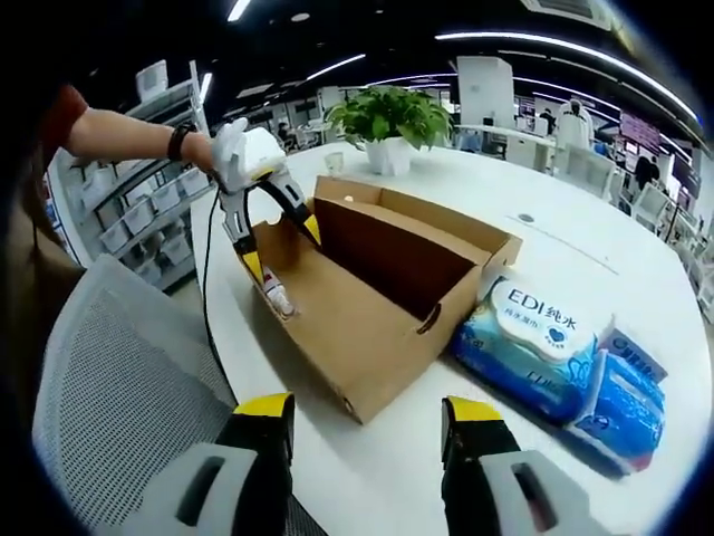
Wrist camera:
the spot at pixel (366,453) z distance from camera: 0.164 m
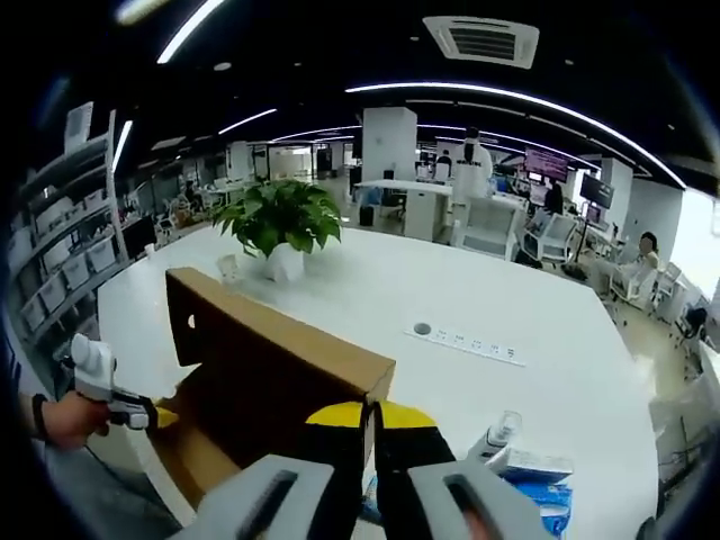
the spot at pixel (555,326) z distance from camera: 0.516 m
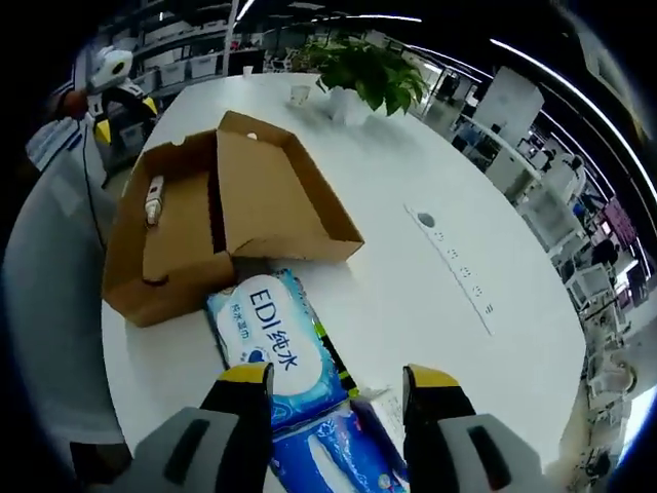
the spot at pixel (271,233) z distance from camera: 0.222 m
